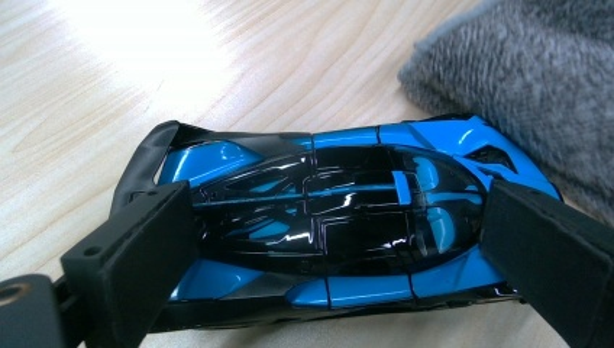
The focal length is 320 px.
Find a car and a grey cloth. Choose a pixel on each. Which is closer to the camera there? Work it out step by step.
Car: pixel (339, 212), depth ≈ 9.4 cm
Grey cloth: pixel (514, 63), depth ≈ 12.1 cm
Depths: 9.4 < 12.1
Answer: car
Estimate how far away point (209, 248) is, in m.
0.09
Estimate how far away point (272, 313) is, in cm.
8.9
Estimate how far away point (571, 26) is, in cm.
12.1
